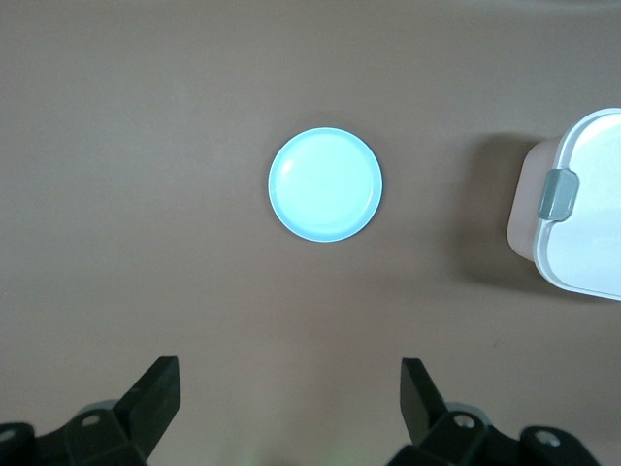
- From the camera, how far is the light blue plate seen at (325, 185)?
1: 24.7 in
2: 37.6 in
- 1
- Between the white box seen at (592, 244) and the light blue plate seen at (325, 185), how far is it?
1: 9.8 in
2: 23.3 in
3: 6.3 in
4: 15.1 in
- 4
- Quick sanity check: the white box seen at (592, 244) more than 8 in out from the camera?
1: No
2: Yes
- 2
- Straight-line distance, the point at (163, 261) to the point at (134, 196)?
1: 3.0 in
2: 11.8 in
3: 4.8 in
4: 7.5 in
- 3
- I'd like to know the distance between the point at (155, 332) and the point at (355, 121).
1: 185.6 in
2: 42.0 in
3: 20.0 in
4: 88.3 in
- 3
